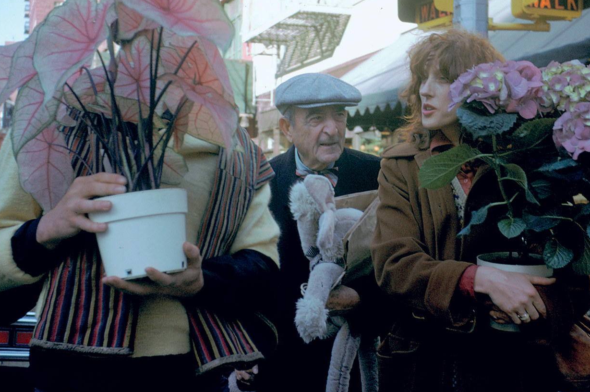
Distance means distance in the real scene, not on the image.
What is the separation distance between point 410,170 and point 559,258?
512 mm

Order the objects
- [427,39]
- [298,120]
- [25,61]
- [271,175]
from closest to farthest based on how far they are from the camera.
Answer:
[25,61] → [271,175] → [427,39] → [298,120]

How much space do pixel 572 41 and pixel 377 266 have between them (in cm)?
529

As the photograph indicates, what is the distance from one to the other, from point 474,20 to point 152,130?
12.0 feet

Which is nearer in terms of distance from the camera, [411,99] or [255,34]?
[411,99]

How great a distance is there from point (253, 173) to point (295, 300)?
953mm

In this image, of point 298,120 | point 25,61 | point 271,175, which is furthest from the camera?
point 298,120

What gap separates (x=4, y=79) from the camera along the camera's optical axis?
155 cm

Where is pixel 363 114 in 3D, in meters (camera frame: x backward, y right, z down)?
(-9.60, 0.93, -1.11)

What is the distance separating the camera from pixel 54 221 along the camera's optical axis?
1506 mm

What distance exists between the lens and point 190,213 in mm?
1747

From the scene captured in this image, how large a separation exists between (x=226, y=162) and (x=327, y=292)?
0.77 m

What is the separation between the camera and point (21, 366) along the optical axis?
487 cm

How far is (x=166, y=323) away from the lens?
5.38 feet

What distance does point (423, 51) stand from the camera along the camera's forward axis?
224 cm

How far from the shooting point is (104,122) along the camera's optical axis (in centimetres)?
160

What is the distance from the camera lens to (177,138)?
1648mm

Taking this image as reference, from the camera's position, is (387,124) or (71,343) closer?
(71,343)

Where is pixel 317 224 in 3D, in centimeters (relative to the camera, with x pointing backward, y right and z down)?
(-250, 8, 10)

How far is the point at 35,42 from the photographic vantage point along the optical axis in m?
1.39

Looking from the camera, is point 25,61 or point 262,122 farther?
point 262,122

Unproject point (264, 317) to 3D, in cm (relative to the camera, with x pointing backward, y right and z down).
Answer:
(-182, -8, 31)

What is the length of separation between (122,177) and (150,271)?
20 cm
